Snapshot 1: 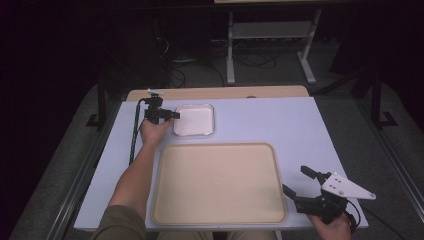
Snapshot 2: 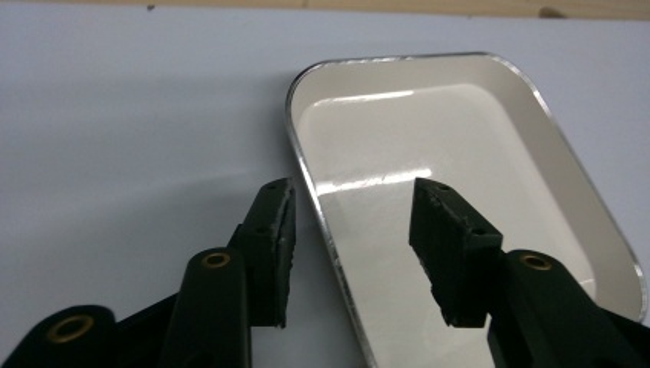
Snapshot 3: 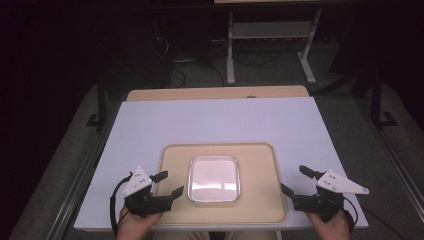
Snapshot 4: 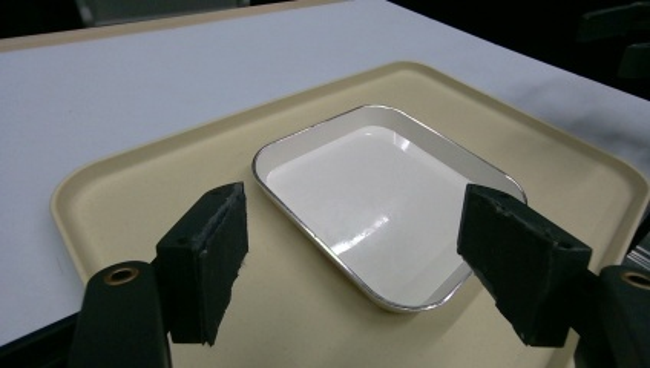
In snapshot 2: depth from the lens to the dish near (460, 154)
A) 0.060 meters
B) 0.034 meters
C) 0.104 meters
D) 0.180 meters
D) 0.180 meters
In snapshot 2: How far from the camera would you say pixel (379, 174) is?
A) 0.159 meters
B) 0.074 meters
A) 0.159 meters
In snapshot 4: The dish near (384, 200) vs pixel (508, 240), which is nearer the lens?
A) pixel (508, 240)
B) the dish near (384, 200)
A) pixel (508, 240)
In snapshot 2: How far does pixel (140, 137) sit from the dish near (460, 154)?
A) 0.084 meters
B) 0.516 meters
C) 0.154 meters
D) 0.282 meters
C) 0.154 meters
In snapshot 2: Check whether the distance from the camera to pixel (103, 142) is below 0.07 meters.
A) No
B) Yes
A) No
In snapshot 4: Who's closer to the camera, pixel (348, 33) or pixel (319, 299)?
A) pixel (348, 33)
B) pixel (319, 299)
B) pixel (319, 299)
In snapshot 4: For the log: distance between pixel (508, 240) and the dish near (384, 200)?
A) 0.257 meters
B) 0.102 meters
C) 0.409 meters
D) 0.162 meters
D) 0.162 meters
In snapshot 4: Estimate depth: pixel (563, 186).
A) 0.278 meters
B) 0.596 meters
A) 0.278 meters
